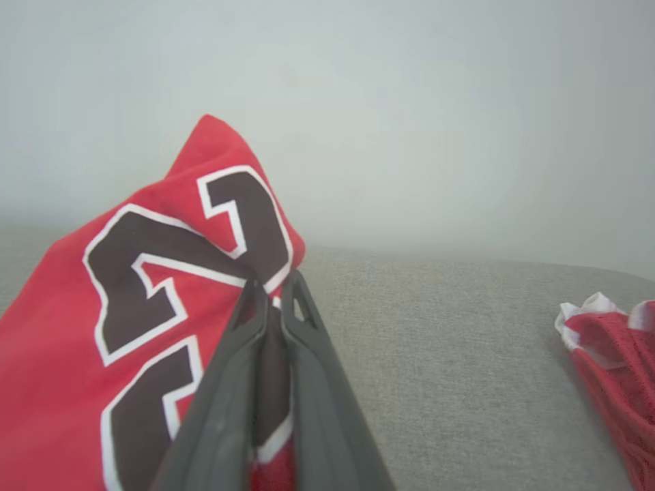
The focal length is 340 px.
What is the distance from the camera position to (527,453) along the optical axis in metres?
0.166

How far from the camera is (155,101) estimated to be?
0.389 meters

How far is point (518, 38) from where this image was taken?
1.140ft

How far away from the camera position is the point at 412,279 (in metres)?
0.284

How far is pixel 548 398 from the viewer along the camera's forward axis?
19.5cm

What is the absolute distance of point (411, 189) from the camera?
434mm

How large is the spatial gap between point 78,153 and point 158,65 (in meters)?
0.177

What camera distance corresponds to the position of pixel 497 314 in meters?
0.254

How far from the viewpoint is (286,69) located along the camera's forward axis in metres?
0.368

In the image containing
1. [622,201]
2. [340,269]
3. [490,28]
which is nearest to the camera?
[340,269]

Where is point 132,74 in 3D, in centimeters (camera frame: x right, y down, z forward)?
(-22.4, -19.8, 37.3)

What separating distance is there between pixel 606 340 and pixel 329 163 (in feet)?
1.025

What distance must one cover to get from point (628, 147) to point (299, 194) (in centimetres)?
37.3

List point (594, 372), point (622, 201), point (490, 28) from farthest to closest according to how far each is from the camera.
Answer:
point (622, 201), point (490, 28), point (594, 372)

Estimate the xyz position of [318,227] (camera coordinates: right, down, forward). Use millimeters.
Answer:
(-12, -25, 469)

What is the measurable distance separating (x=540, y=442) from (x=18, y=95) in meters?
0.621

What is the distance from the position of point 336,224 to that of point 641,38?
352mm

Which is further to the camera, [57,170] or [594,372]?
[57,170]

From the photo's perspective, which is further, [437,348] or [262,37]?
[262,37]

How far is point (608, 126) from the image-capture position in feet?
1.267

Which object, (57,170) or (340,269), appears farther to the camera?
(57,170)

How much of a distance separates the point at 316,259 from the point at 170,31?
0.292m

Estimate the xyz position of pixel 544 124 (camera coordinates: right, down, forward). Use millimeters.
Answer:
(232, -129, 388)
